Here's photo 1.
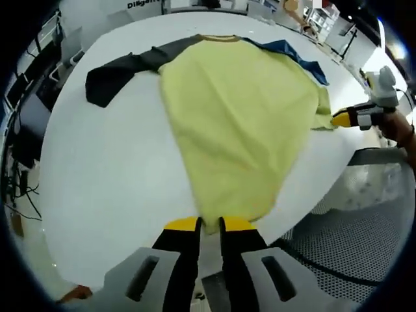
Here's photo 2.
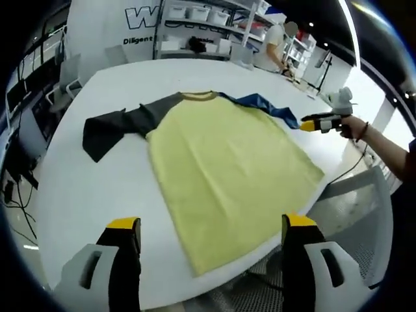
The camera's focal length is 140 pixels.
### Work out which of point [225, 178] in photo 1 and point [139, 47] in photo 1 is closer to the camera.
point [225, 178] in photo 1

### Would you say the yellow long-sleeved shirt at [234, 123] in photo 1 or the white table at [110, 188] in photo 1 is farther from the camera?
the yellow long-sleeved shirt

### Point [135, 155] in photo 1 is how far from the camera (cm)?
14.0 cm

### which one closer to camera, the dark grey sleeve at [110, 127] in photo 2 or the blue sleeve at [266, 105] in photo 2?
the dark grey sleeve

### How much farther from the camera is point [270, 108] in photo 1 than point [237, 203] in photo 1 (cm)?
5.6 cm

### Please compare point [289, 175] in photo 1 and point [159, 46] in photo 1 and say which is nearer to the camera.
point [289, 175] in photo 1

